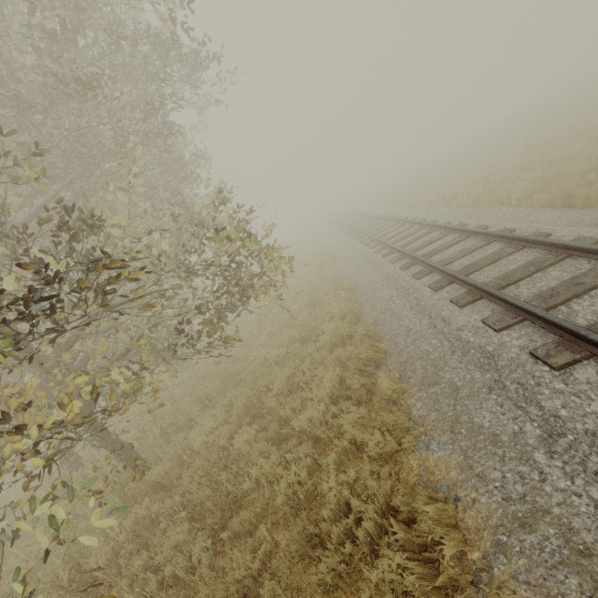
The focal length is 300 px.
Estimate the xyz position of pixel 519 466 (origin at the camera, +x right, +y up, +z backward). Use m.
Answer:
(2.14, -1.62, -2.89)

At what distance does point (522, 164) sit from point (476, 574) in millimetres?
14921

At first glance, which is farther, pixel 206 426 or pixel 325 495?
pixel 206 426

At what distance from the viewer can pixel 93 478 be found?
284 centimetres

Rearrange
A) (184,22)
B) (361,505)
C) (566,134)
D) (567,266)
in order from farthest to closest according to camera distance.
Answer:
(566,134), (184,22), (567,266), (361,505)

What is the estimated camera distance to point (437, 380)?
14.5 ft

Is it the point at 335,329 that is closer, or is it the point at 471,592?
the point at 471,592

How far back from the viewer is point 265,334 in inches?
439

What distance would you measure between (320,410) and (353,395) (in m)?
0.67

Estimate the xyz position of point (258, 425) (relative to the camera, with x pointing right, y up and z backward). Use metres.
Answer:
(-0.87, -2.70, -6.39)

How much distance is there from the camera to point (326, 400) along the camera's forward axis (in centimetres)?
558

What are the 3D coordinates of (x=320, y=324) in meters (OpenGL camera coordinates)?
(0.65, -0.76, -8.89)

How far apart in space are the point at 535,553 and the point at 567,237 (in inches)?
223

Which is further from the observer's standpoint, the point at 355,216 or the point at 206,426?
the point at 355,216

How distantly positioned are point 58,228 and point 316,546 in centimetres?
505

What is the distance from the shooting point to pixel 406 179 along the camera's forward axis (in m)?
32.8

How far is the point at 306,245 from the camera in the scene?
90.5 ft

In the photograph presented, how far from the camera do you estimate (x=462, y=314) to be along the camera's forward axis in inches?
207

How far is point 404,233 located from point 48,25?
11.4 metres

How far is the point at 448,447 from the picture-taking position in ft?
11.5

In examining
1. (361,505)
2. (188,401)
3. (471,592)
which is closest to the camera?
(471,592)
